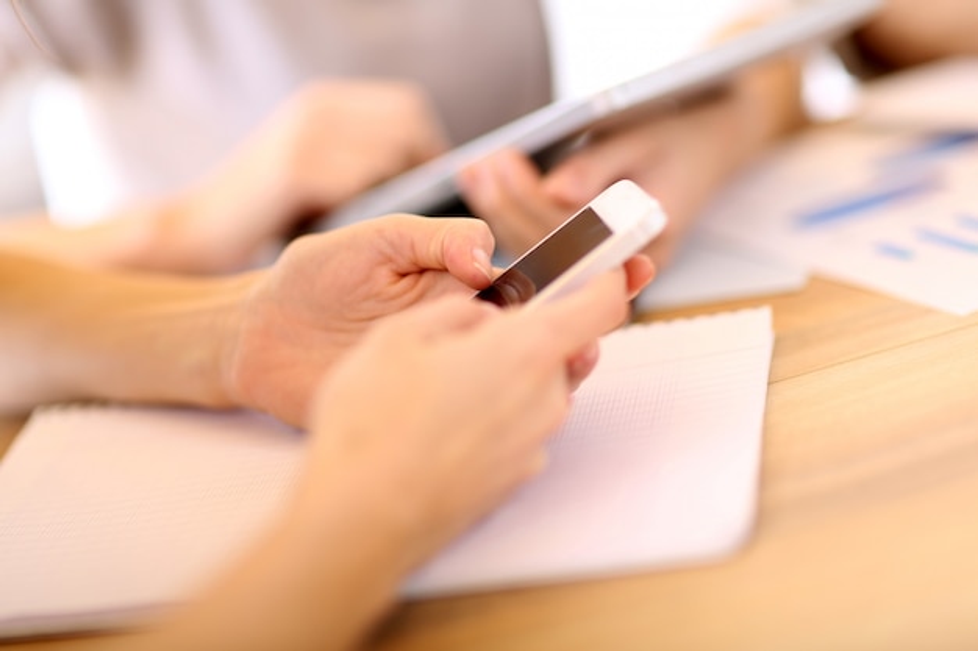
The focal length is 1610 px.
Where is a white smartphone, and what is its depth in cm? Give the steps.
Pixel: (581, 247)
Endpoints: (491, 302), (658, 202)
Apparent size = √((658 − 491)² + (302 − 202)²) = 195 px
Real size ≈ 8.5 cm
Depth = focal length × real size / apparent size = 1610 × 8.5 / 195 = 70.2 cm
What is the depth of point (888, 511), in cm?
64.6
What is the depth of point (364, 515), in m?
0.604
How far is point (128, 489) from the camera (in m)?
0.781
